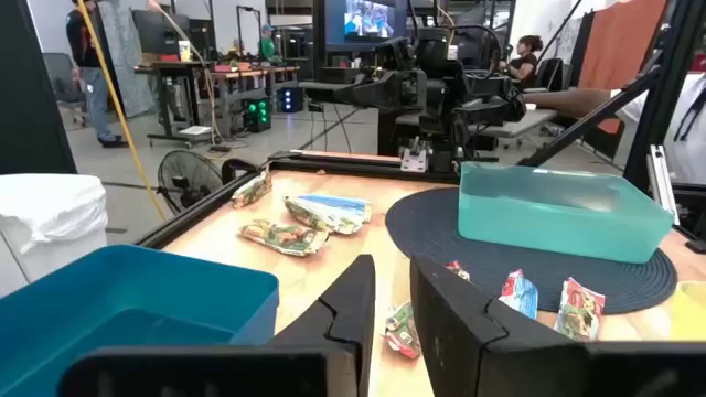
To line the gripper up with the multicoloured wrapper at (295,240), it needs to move 91 millimetres left.
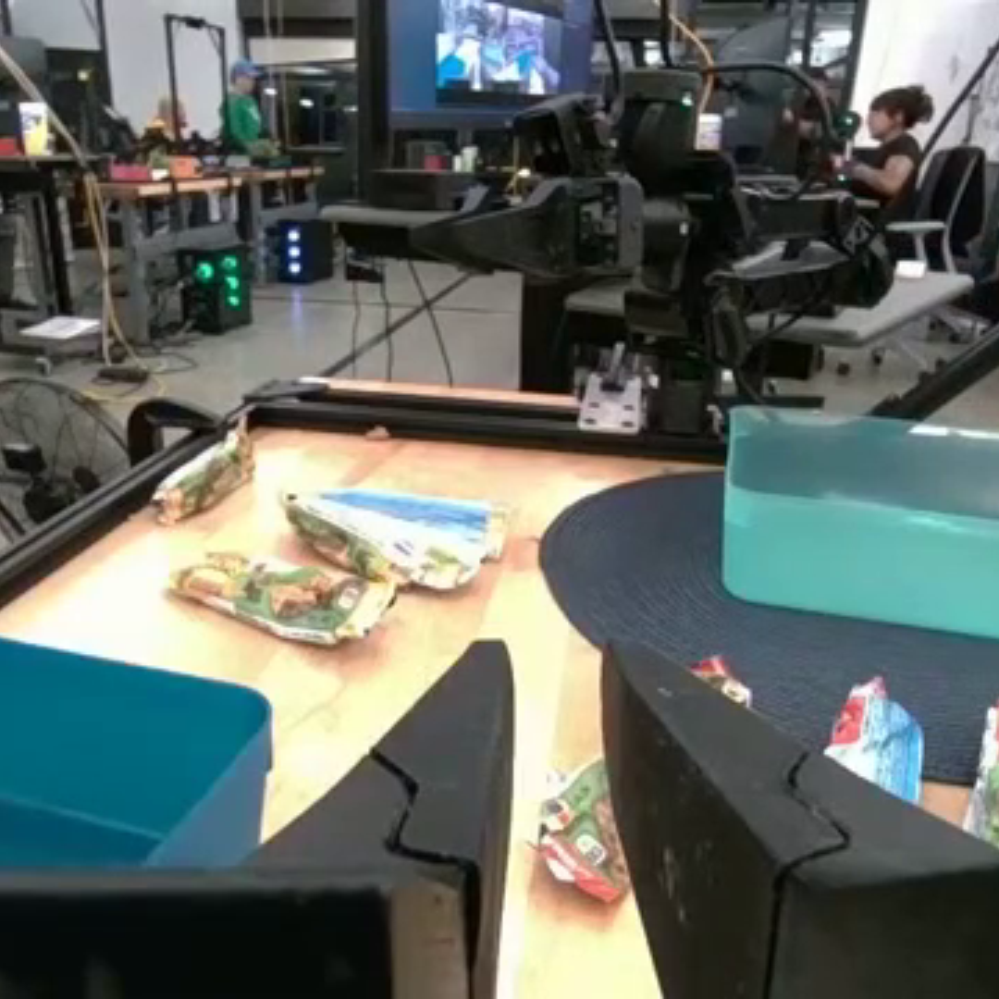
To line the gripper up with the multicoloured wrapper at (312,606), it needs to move 91 millimetres left.
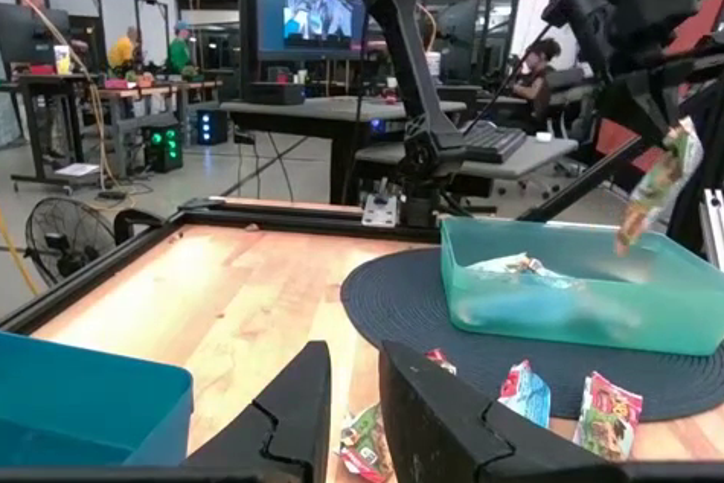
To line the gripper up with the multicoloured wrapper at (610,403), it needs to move 207 millimetres right.
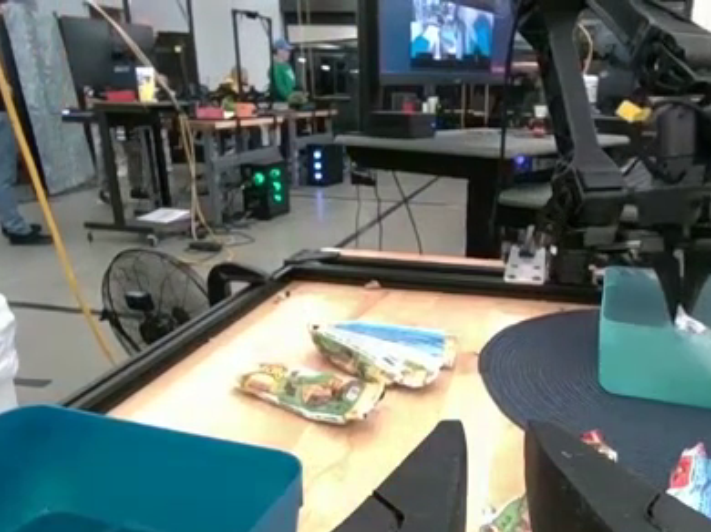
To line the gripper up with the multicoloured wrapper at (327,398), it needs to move 96 millimetres left.
